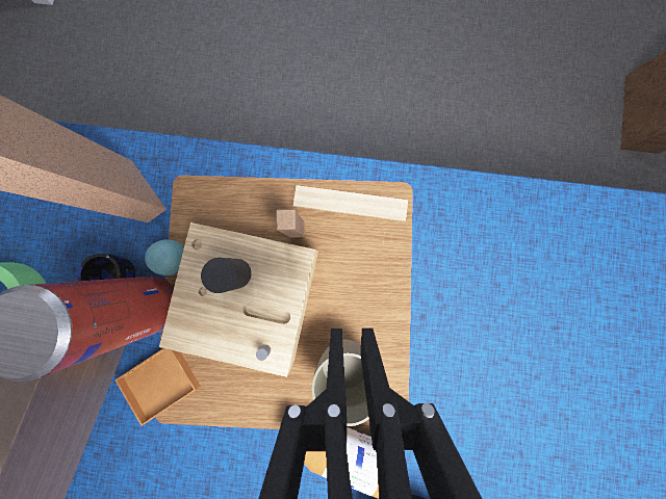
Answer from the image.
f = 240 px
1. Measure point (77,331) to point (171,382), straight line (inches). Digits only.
5.6
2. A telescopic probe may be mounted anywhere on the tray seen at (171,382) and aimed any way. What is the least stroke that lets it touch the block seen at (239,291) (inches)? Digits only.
0.5
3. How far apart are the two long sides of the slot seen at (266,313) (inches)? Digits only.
0.5
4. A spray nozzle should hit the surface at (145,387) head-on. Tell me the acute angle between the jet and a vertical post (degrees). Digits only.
0
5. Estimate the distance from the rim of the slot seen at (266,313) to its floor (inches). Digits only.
0.3
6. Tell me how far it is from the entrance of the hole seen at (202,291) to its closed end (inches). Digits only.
0.2
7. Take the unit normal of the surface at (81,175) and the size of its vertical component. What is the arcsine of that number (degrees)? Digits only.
0
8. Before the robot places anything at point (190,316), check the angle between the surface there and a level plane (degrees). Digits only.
0
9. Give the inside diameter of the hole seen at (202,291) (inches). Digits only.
0.3
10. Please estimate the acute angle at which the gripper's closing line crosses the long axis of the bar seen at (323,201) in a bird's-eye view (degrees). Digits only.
9
